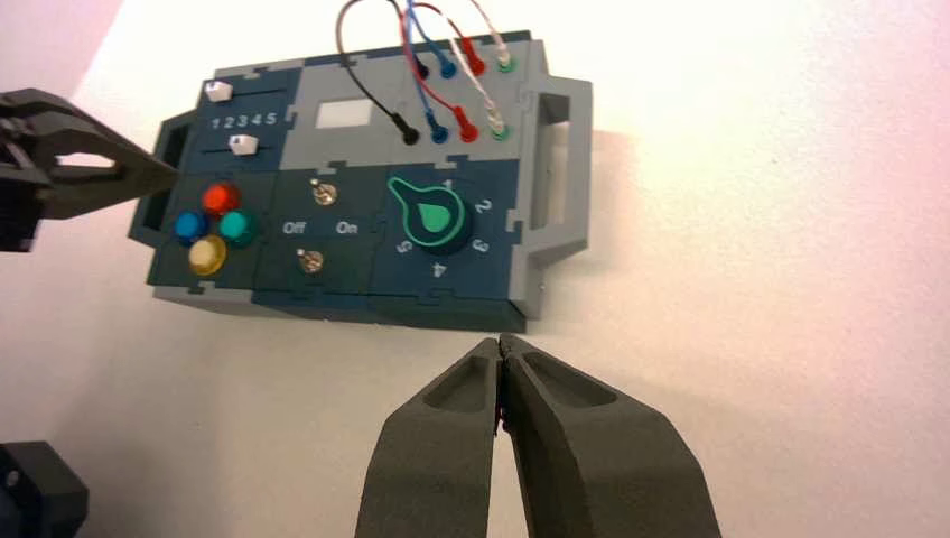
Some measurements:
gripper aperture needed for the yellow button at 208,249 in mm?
29mm

